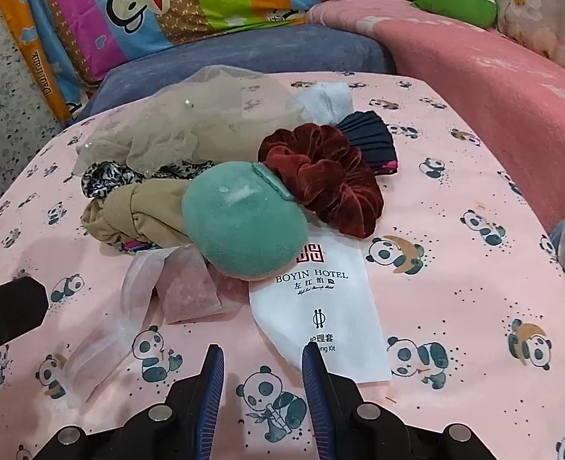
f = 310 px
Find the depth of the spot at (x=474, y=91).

421 mm.

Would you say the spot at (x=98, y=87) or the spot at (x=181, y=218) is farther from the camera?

The spot at (x=98, y=87).

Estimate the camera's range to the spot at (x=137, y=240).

199 mm.

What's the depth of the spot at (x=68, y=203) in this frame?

268 mm.

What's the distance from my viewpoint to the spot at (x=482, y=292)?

154 mm.

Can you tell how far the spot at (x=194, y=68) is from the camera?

579 mm.

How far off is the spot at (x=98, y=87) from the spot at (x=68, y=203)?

784 mm.

